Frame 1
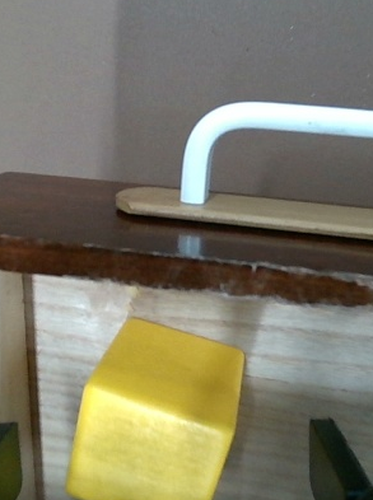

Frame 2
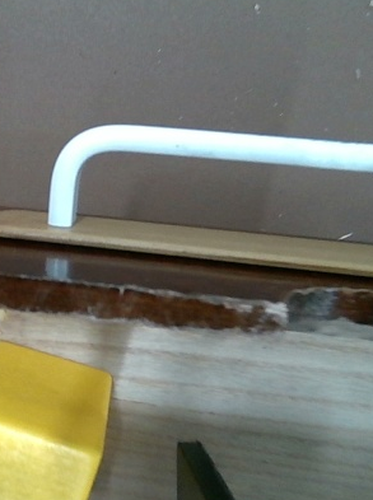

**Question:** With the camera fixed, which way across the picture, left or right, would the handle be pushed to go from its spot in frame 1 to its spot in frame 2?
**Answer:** left

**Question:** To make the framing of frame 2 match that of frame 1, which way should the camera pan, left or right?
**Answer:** left

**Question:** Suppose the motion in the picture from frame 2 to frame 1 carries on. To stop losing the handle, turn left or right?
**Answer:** right

